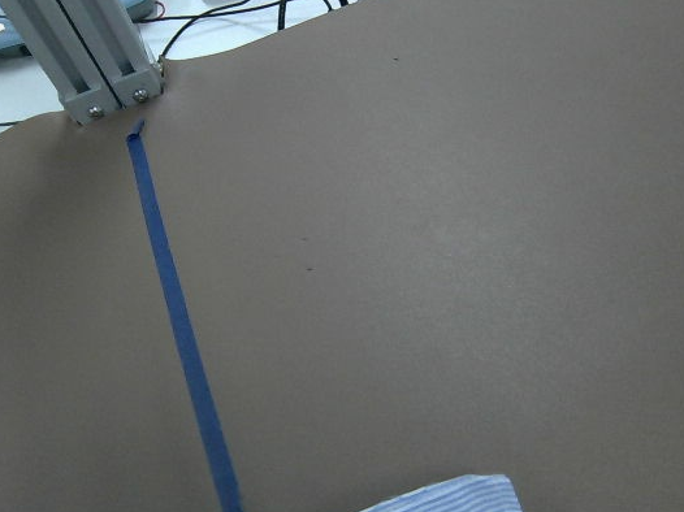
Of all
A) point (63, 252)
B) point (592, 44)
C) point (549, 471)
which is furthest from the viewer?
point (592, 44)

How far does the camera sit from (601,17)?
40.2 cm

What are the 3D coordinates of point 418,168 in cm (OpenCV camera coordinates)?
(4.5, -5.1, 35.4)

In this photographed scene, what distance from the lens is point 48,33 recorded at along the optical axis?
37.2cm

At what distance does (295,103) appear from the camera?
1.331ft

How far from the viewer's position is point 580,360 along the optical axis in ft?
0.885

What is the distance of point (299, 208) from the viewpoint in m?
0.352

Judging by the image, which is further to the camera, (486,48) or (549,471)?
(486,48)

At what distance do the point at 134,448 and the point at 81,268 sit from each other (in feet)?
0.405

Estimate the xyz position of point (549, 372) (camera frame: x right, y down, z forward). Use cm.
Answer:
(9.4, 5.3, 26.9)

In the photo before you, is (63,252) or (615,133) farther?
(63,252)

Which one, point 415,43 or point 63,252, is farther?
point 415,43

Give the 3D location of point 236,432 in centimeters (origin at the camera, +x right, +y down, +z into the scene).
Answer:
(-5.0, 8.2, 27.9)

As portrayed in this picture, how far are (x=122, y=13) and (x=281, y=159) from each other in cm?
13.5

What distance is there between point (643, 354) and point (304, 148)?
0.735 ft

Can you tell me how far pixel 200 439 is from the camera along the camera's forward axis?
280 millimetres

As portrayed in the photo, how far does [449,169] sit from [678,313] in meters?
0.142

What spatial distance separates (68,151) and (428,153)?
0.246 m

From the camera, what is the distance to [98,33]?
383 millimetres

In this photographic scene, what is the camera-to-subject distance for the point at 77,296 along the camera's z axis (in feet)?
1.126

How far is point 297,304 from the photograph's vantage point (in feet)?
1.028

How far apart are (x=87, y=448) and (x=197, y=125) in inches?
8.66

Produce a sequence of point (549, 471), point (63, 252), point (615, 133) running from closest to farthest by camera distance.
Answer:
point (549, 471), point (615, 133), point (63, 252)
